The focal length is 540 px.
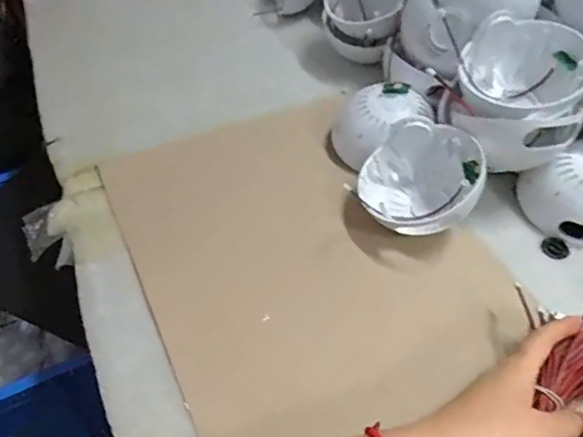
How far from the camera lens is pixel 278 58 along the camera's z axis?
0.763 m

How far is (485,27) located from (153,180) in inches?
14.32

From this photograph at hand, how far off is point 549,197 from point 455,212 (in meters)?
0.114

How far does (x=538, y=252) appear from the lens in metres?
0.527

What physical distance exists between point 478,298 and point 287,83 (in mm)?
430

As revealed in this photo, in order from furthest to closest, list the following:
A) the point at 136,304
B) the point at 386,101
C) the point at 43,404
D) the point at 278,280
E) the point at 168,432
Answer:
the point at 43,404
the point at 386,101
the point at 278,280
the point at 136,304
the point at 168,432

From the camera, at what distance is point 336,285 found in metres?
0.508

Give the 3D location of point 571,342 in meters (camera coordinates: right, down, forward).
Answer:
(0.208, 0.092, 0.408)

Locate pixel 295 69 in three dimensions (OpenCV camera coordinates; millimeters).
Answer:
(6, -210, 774)

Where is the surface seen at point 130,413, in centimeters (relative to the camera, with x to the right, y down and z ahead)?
(-12.6, 15.2, 41.2)

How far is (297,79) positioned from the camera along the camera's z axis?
780 mm

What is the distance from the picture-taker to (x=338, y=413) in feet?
1.433

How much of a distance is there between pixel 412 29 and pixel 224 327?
1.233 feet

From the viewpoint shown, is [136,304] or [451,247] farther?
[451,247]

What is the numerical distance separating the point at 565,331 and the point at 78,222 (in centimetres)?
44.9

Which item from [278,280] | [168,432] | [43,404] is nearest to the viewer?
[168,432]

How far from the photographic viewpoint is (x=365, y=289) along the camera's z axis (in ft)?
1.661

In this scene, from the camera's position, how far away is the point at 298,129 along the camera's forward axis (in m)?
0.634

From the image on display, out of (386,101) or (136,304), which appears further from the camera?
(386,101)

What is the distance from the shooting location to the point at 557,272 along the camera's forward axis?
0.515 meters

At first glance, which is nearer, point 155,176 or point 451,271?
point 451,271

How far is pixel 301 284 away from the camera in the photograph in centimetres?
50.8

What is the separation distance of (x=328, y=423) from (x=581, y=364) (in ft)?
0.638
